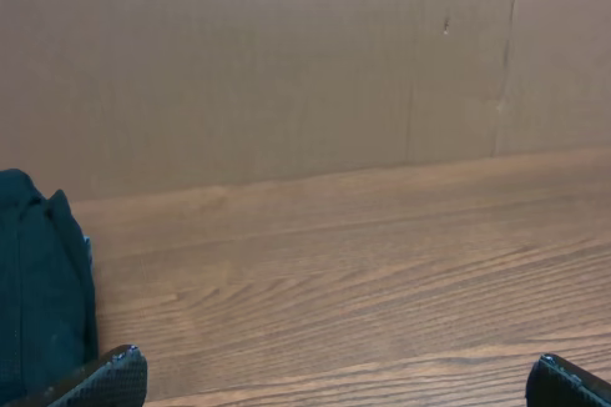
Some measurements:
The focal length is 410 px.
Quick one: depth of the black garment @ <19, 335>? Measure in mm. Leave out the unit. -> 248
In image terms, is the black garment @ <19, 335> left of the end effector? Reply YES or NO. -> YES
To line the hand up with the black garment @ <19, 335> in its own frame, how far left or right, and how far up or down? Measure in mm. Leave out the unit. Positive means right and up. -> [-199, -98]
